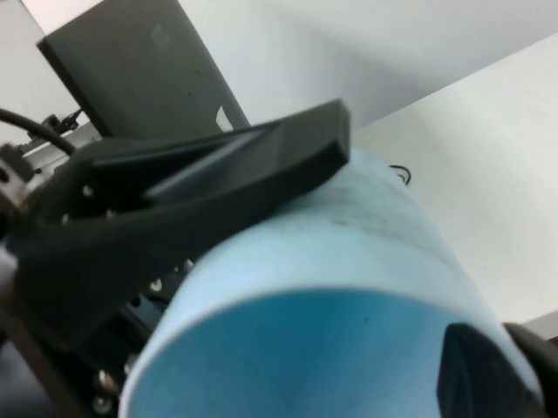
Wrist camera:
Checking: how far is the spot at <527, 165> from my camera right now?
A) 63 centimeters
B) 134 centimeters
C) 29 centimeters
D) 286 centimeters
A
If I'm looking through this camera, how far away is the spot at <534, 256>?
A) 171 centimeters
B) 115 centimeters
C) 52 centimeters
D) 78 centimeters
C
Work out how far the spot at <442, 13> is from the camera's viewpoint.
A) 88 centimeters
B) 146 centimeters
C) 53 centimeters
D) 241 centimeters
A
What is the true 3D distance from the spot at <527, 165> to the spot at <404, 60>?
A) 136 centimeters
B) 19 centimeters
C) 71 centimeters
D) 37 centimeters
D
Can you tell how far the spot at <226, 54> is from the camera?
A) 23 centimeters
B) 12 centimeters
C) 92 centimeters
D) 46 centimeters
C
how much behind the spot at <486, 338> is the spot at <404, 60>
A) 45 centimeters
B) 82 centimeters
B
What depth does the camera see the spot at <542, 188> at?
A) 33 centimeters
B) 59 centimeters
B
